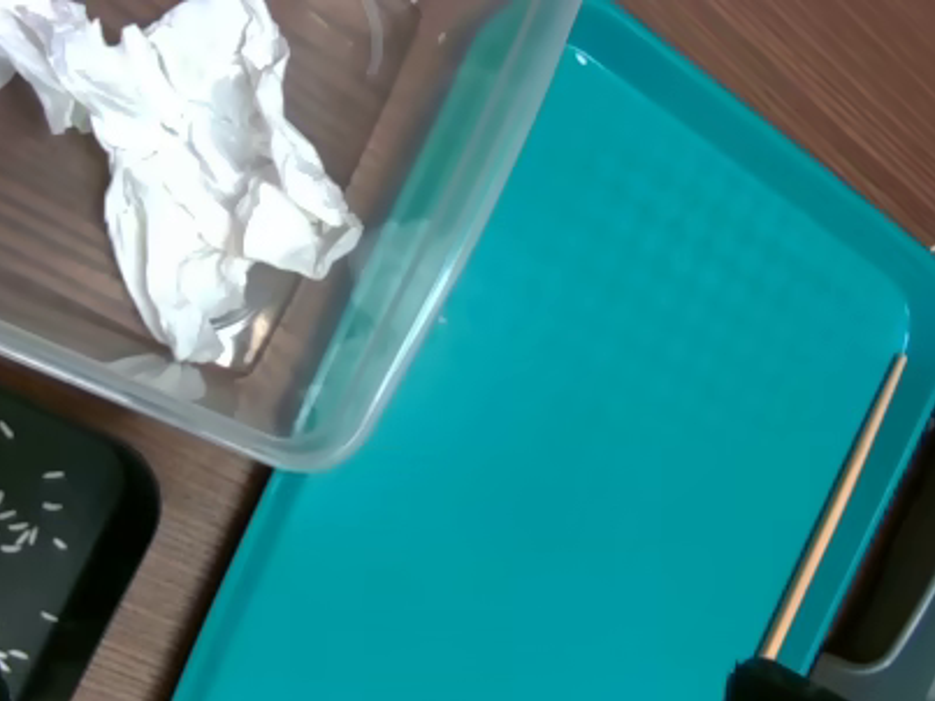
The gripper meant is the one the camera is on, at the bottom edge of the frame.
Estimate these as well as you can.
How far is the teal tray located at 495,604 from the end effector fingertips? Roughly is fine. Don't use digits.
Answer: twenty-five centimetres
